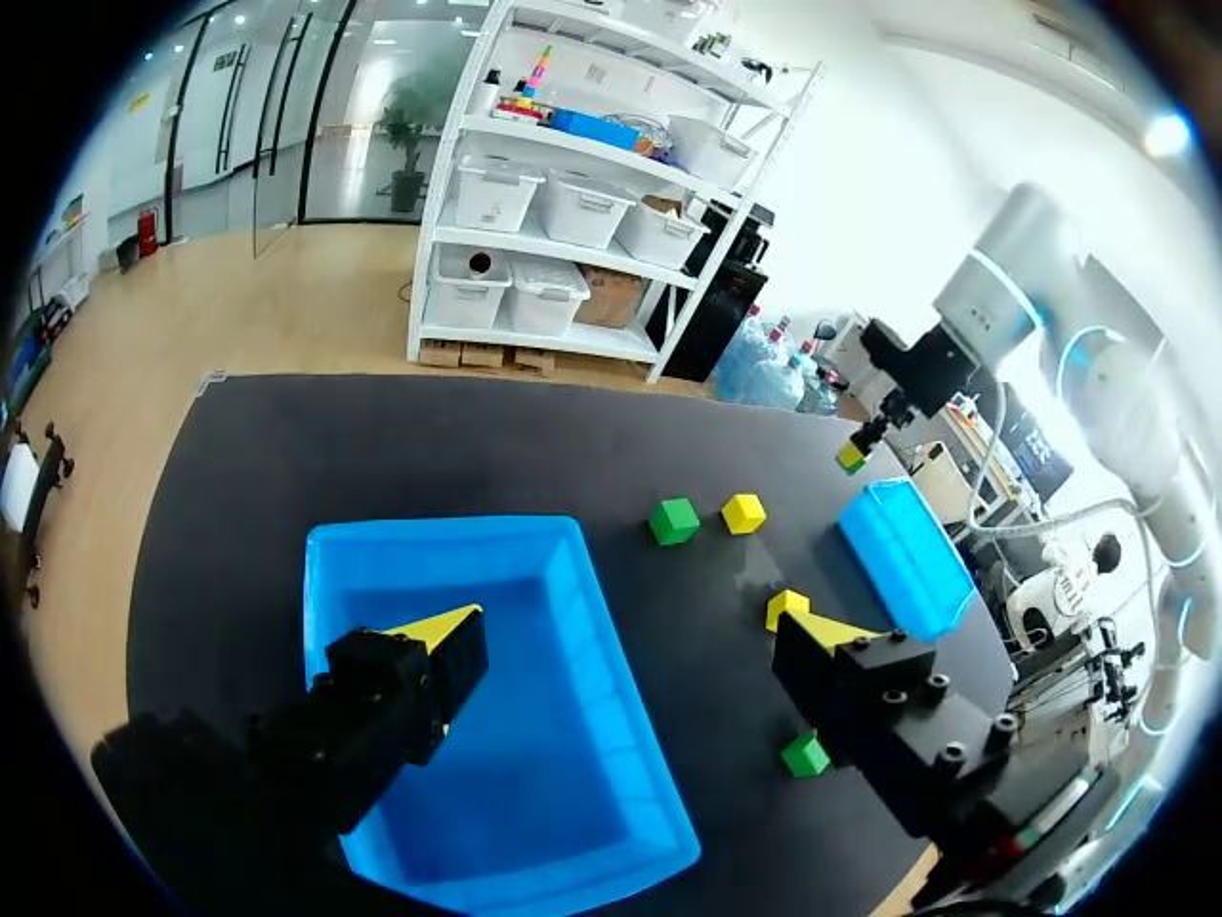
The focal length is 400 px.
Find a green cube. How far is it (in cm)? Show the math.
Position in the image: (676, 520)
Edge pixels: (663, 501), (684, 542)
Apparent size = √((684 − 663)² + (542 − 501)²) = 46 px
True size ≈ 4.3 cm
Depth = focal length × true size ÷ apparent size = 400 × 4.3 ÷ 46 = 37.4 cm
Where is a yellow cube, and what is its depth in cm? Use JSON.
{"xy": [745, 514], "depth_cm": 38.9}
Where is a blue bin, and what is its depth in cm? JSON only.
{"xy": [905, 553], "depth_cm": 40.0}
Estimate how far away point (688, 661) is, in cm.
29.1
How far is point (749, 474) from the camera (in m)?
0.49
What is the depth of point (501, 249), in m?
1.26
